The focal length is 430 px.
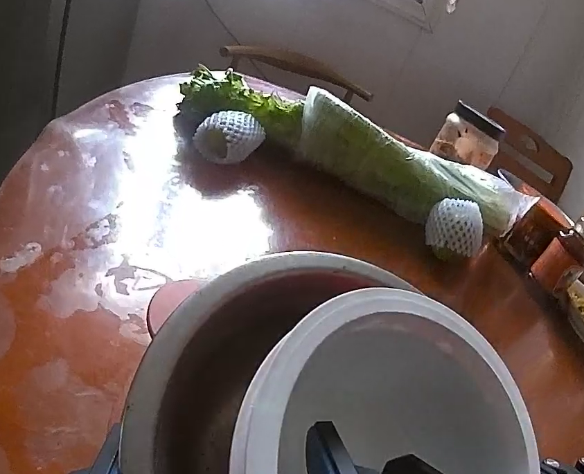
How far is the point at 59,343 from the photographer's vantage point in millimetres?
192

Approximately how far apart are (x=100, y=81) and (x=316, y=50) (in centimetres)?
68.6

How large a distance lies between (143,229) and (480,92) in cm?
148.5

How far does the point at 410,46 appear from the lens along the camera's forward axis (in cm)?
132.7

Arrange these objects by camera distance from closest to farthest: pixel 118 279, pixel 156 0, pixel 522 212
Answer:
1. pixel 118 279
2. pixel 522 212
3. pixel 156 0

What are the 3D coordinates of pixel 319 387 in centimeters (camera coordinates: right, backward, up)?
(1.0, -13.1, -4.8)

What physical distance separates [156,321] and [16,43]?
0.732 m

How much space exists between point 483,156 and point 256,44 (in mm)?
930

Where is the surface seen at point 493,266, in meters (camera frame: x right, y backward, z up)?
(0.262, -0.508, -0.027)

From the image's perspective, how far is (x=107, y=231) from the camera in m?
0.275

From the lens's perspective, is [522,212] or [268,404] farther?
[522,212]

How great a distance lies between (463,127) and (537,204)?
174 mm

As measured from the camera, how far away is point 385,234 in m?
0.435

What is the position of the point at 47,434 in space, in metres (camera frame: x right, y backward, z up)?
(-0.109, -0.152, -0.086)

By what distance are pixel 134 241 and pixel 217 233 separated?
67mm

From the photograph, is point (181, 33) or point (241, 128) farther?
point (181, 33)

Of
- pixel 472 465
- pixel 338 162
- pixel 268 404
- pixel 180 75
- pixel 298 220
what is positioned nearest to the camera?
pixel 268 404

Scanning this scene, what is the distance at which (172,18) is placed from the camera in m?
1.213

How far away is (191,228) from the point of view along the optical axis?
31.5 centimetres

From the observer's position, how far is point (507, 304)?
0.446 meters

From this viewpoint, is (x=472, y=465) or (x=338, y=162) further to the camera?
(x=338, y=162)

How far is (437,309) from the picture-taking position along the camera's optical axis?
13.3cm

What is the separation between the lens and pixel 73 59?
816 millimetres
